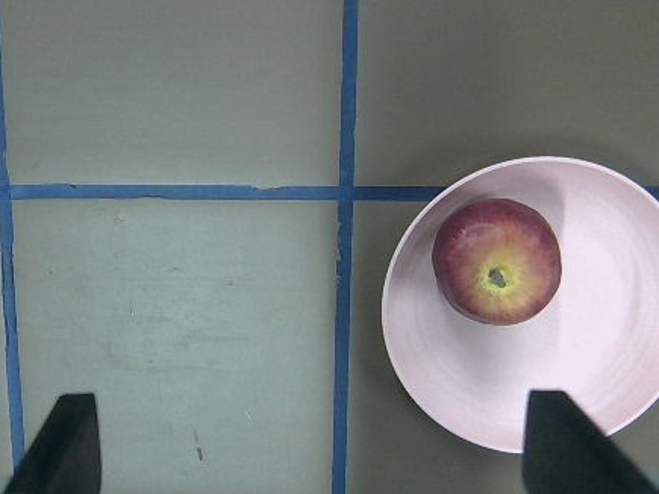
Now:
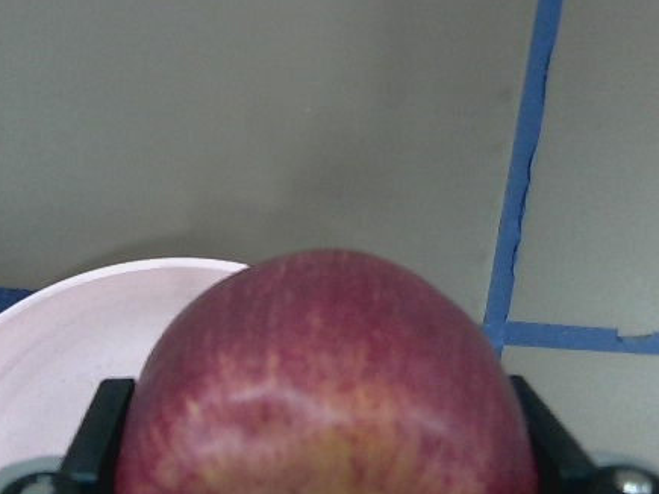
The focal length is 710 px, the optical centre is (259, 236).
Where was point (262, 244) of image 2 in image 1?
[568, 151]
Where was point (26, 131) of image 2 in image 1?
[436, 101]
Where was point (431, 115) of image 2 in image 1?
out of view
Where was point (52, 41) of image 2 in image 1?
[448, 52]
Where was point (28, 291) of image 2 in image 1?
[439, 187]
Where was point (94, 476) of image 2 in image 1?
on the gripper
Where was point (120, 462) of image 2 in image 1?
on the gripper
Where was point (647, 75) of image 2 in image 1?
out of view
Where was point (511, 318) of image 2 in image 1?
out of view
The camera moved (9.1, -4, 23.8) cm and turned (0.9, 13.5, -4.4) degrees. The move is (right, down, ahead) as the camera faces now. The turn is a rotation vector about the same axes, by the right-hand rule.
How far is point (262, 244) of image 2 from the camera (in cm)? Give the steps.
Same point in image 1: (568, 151)
Lens distortion: small
With the camera's turn undone = (568, 151) rotated by (-0.9, -13.5, 4.4) degrees = (389, 184)
Disparity in x = 389 − 262 = 127 px
Pixels from centre = 389 − 259 = 130 px
Depth = (focal length × move right − pixels from centre × move ahead) / disparity = (710 × 9.1 − 130 × 23.8) / 127 = (6461 − 3094) / 127 = 3367 / 127 = 26.5 cm
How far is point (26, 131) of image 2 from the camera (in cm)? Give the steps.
Same point in image 1: (436, 101)
Lens distortion: small
With the camera's turn undone = (436, 101) rotated by (-0.9, -13.5, 4.4) degrees = (274, 124)
Disparity in x = 274 − 26 = 248 px
Pixels from centre = 274 − 259 = 15 px
Depth = (focal length × move right − pixels from centre × move ahead) / disparity = (710 × 9.1 − 15 × 23.8) / 248 = (6461 − 357) / 248 = 6104 / 248 = 24.6 cm
